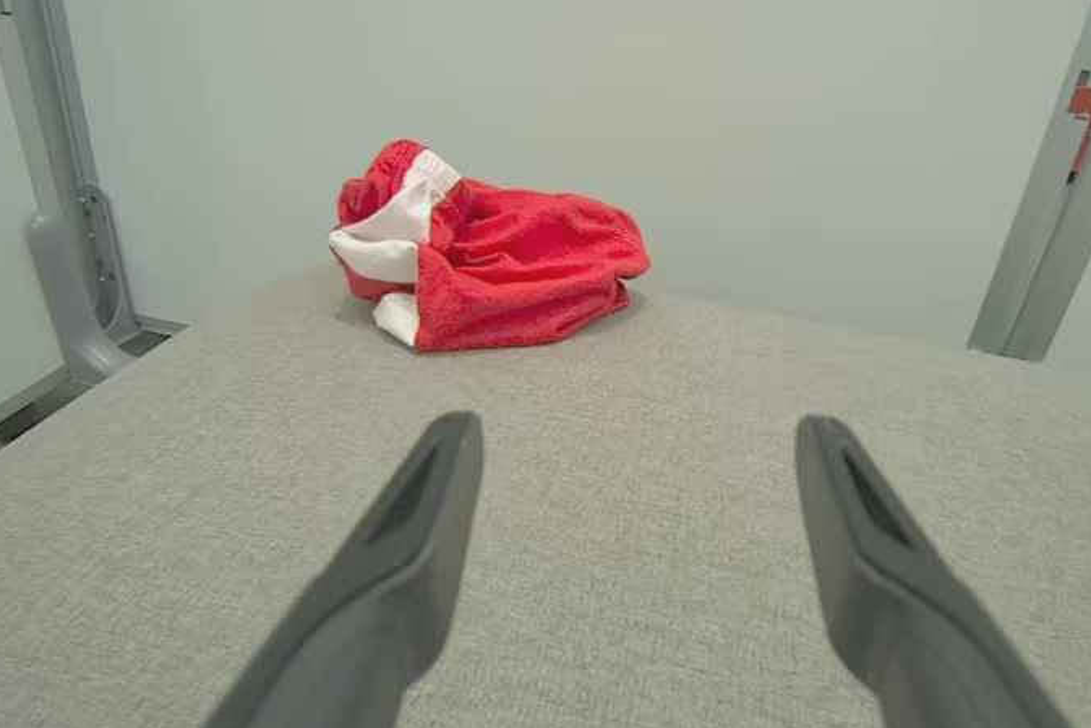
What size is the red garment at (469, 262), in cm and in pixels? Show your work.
Physical span ≈ 15.0 cm
Edges: (339, 220), (615, 309)
Span in pixels = √((615 − 339)² + (309 − 220)²) = 290 px
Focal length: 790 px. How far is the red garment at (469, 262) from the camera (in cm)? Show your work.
Depth = focal length × physical span / span in pixels = 790 × 15.0 / 290 = 40.9 cm
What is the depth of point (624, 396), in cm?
37.0
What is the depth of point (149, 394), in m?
0.360
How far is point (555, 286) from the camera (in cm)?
40.0
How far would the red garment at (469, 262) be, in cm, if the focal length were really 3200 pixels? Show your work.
Depth = focal length × physical span / span in pixels = 3200 × 15.0 / 290 = 165.5 cm
